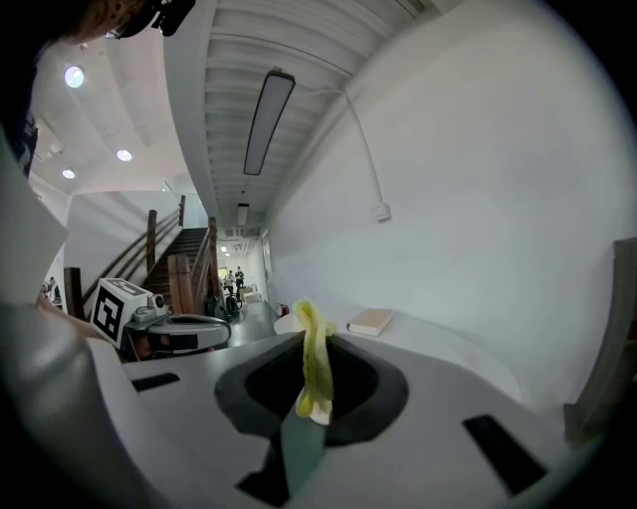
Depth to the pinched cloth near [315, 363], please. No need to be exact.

8 centimeters

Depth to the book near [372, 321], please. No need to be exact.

63 centimeters

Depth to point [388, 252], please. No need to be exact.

78 centimeters

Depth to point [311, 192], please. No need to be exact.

150 centimeters

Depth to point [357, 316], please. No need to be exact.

72 centimeters

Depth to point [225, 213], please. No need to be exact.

324 centimeters

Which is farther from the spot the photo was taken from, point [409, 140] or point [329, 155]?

point [329, 155]

